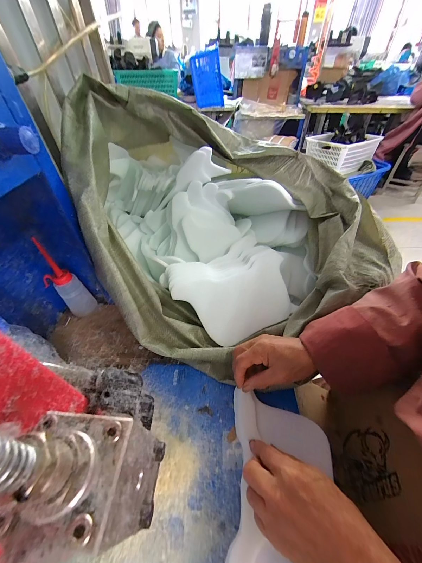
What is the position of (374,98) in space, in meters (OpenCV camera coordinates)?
(1.448, -1.623, 1.984)

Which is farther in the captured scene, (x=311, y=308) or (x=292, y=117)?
(x=292, y=117)

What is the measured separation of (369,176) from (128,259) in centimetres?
205.7

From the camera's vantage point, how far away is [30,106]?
0.443 m

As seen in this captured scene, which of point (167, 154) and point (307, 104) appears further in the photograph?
point (307, 104)

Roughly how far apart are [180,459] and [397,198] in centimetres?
276.5

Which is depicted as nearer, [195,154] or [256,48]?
[195,154]

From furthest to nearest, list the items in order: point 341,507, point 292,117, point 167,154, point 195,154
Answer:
point 292,117 > point 167,154 > point 195,154 > point 341,507

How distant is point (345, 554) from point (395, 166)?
2.779 meters

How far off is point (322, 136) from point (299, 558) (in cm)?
233.0

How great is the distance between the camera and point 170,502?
0.298 metres

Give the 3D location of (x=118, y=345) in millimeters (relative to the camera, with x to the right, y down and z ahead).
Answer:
(-186, 129, 459)

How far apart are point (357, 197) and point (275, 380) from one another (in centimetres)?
41.4

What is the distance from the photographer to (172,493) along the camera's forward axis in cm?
30.2

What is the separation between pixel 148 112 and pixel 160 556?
72.7cm

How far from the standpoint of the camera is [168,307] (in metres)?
0.455

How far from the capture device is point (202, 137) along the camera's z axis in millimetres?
555

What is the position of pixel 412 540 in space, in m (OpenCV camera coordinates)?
(0.233, 0.299, 0.260)

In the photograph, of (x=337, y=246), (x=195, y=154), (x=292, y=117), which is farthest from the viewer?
(x=292, y=117)

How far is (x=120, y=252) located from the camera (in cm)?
40.6

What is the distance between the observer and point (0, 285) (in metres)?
0.377

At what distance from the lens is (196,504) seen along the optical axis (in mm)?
297

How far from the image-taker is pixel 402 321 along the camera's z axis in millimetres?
295
